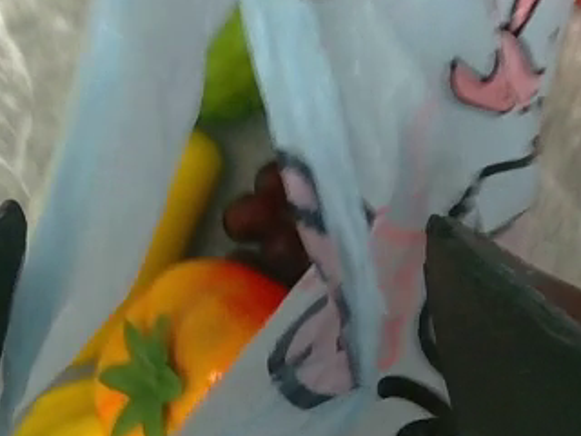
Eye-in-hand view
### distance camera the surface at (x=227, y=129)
The depth is 34.0 cm.

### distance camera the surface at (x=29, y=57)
The depth is 34.2 cm.

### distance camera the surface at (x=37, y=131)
The depth is 34.0 cm.

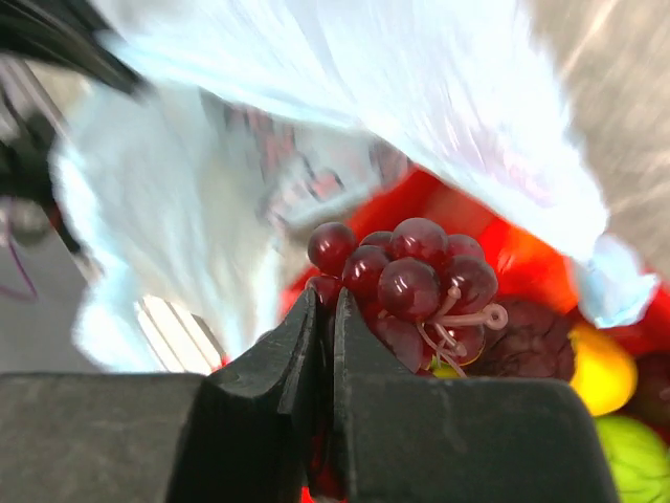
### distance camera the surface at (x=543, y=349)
The depth is 23.1 cm.

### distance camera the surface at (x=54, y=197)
The depth is 48.2 cm.

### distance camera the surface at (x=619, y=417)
The depth is 28.4 cm.

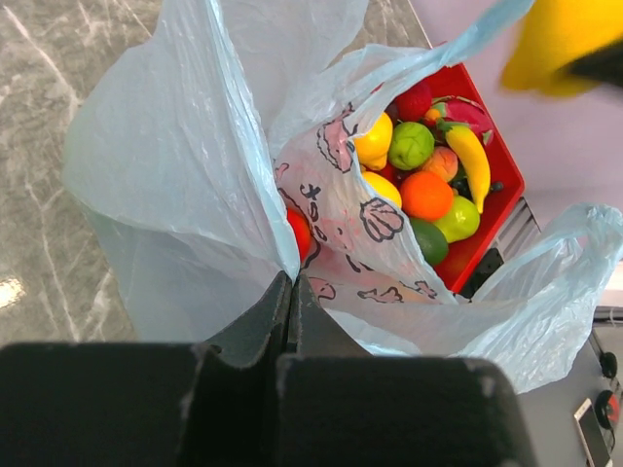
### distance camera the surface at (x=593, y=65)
The depth is 25.4 cm.

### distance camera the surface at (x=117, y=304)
The depth is 35.0 cm.

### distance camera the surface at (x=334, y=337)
The depth is 8.6 cm.

